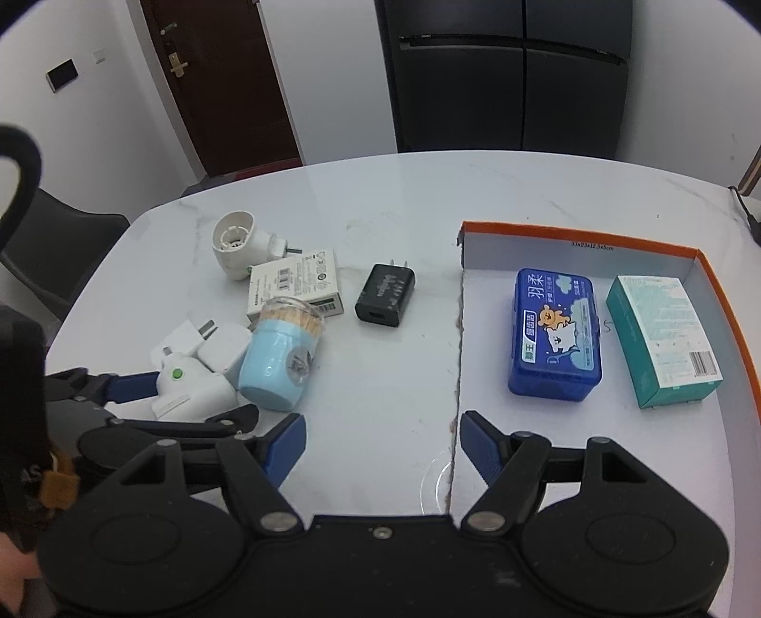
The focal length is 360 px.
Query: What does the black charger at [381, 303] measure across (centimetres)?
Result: 3.6 cm.
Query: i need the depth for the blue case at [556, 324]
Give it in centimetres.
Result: 21.0 cm.
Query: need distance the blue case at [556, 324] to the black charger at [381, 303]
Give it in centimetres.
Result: 12.4 cm.
